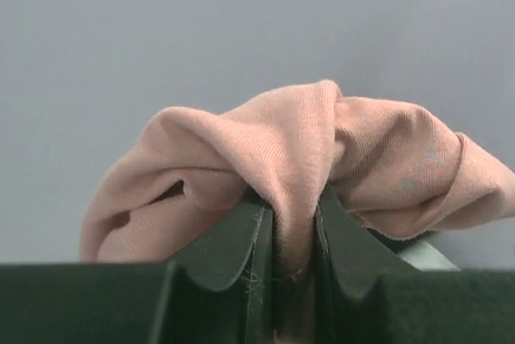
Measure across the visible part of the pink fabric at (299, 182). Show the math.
Physical size ≈ 4.7 cm
Opposite edges: (283, 88), (310, 242)
Size in the image = √((310 - 283)² + (242 - 88)²) = 156 px
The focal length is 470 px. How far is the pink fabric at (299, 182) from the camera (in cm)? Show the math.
Distance from the camera = focal length · physical size / size in the image = 470 · 4.7 / 156 = 14.2 cm
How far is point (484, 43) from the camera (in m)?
0.861
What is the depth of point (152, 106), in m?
0.596
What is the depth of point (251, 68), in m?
0.694
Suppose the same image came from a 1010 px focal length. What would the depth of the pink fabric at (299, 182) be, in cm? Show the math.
Distance from the camera = focal length · physical size / size in the image = 1010 · 4.7 / 156 = 30.4 cm
